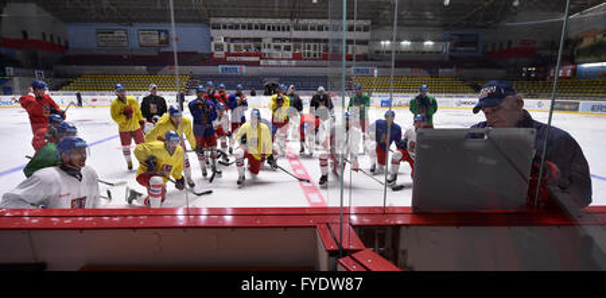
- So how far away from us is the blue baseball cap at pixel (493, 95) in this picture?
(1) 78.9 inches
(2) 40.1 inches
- (1) 78.9 inches
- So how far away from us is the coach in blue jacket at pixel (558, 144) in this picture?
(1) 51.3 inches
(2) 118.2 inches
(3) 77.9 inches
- (3) 77.9 inches
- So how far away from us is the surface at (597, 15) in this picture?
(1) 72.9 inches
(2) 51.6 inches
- (1) 72.9 inches
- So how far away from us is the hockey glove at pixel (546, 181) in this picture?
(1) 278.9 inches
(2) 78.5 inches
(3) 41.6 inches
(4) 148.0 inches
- (2) 78.5 inches
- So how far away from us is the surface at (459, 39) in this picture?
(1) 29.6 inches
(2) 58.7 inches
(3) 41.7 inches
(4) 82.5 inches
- (4) 82.5 inches
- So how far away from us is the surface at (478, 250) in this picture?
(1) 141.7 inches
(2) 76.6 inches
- (2) 76.6 inches
